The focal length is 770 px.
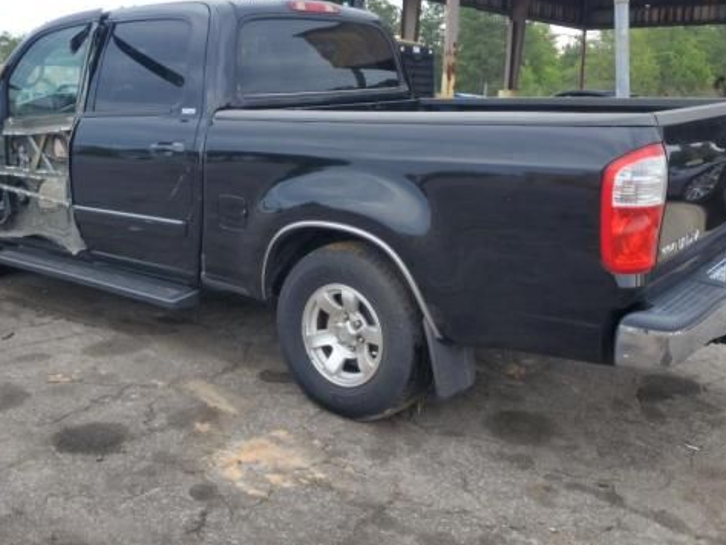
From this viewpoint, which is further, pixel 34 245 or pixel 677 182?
pixel 34 245

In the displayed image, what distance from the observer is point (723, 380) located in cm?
427

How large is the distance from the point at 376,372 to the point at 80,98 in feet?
8.34

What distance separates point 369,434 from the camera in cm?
350

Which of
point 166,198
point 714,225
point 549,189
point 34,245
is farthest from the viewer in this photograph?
point 34,245

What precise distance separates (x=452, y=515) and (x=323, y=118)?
5.74 feet

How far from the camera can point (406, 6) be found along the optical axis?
2149cm

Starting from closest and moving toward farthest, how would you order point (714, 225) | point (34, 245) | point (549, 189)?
point (549, 189) < point (714, 225) < point (34, 245)

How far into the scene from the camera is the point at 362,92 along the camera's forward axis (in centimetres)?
464

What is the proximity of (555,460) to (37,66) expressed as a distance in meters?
3.98

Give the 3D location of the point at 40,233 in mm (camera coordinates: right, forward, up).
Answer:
(-2123, 4995, 256)

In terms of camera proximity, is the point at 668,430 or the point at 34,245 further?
the point at 34,245

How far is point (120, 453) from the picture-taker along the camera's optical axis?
3233 millimetres

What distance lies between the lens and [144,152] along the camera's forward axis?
13.5 ft

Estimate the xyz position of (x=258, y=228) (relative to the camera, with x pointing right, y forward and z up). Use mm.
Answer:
(-503, 3677, 209)

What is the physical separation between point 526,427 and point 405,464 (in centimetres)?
72

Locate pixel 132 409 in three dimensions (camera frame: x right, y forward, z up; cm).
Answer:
(-110, 367, -65)

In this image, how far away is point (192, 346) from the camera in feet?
15.0

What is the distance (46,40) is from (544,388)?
12.3ft

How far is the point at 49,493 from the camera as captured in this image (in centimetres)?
291

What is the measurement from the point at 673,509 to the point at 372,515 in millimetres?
1135

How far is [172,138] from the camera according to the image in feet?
13.1

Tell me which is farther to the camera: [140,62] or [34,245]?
[34,245]
